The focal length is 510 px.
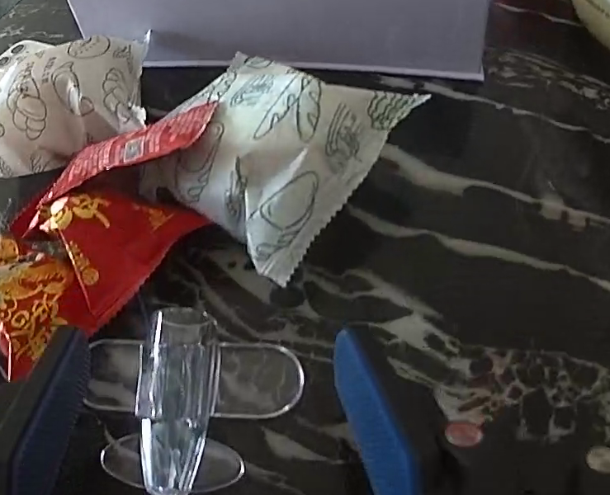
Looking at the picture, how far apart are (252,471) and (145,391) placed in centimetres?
4.3

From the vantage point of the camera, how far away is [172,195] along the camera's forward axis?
18.7 centimetres

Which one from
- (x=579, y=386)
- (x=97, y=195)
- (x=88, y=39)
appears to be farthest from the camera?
(x=88, y=39)

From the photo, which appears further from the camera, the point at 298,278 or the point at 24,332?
the point at 298,278

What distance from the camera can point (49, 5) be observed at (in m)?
0.339

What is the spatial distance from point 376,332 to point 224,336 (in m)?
0.053

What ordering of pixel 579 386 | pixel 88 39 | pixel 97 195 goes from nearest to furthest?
1. pixel 579 386
2. pixel 97 195
3. pixel 88 39

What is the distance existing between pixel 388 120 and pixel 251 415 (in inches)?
4.47

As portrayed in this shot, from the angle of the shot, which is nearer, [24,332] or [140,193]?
[24,332]

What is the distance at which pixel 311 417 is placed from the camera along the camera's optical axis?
159 millimetres

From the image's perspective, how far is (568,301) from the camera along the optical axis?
17.2 cm

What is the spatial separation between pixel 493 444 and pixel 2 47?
393 millimetres

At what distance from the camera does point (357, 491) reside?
0.145m

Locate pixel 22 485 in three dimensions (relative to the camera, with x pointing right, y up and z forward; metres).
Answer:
(-0.039, -0.036, 0.059)

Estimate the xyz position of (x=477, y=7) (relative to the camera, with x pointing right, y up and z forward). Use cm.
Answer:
(8.4, 10.7, 20.6)

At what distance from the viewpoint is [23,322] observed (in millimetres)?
157

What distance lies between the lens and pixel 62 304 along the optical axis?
0.169m

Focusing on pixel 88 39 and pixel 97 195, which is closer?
pixel 97 195

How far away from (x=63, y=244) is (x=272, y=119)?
0.090 meters

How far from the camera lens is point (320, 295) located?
18.3 cm

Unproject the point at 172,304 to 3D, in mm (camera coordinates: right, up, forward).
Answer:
(-49, -22, 185)

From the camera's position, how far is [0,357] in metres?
0.175

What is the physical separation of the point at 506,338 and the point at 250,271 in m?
0.098
